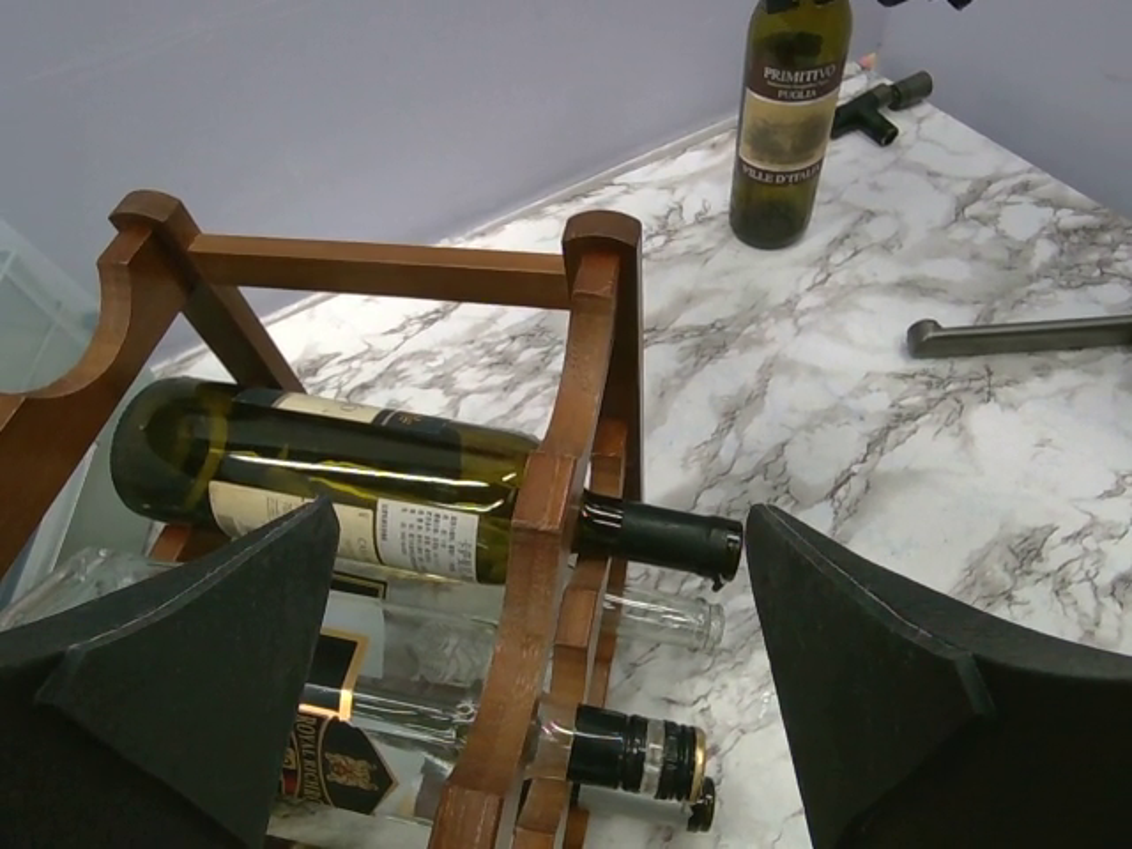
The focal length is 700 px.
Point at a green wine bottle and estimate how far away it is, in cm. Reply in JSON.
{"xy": [796, 36], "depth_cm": 48.0}
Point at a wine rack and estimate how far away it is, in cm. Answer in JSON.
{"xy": [163, 269], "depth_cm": 30.9}
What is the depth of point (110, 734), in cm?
7.6
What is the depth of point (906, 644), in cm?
7.9
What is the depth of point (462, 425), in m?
0.333
